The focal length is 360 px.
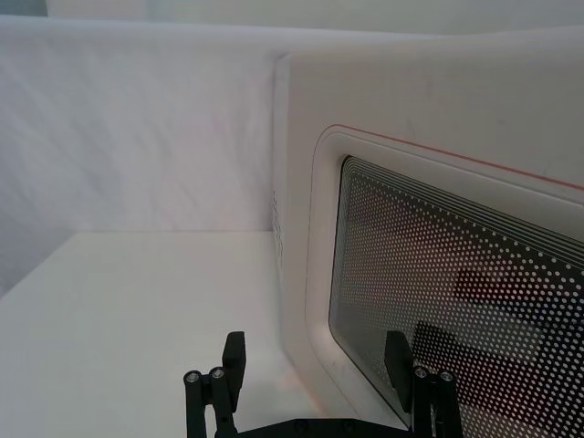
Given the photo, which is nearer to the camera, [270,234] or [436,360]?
[436,360]

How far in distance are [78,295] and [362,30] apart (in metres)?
0.512

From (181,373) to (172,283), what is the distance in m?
0.147

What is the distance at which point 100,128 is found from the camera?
48.9 cm

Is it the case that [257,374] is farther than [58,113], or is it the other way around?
[58,113]

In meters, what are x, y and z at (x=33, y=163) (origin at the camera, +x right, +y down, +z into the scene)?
(-0.364, -0.077, 0.498)

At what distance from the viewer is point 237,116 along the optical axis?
50.3cm

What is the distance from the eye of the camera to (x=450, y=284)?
0.152m

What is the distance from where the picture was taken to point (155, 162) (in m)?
0.517

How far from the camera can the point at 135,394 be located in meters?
0.271

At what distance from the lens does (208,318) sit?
1.184 feet

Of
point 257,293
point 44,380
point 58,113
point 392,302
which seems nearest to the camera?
point 392,302

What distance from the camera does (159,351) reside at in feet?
1.032

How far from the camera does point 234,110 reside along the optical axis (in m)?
0.499

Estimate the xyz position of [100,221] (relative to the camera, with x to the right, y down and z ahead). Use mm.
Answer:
(-292, 3, 541)

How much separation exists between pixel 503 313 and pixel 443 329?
0.031 meters

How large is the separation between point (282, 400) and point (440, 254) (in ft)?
0.594

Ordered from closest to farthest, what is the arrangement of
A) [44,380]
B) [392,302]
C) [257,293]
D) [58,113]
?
1. [392,302]
2. [44,380]
3. [257,293]
4. [58,113]

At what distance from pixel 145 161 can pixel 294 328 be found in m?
0.357

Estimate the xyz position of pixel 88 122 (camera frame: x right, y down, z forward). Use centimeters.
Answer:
(-27.9, -13.0, 48.5)

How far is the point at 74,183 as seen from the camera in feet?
1.691

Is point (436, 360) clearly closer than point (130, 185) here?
Yes

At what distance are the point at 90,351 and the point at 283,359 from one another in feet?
0.547
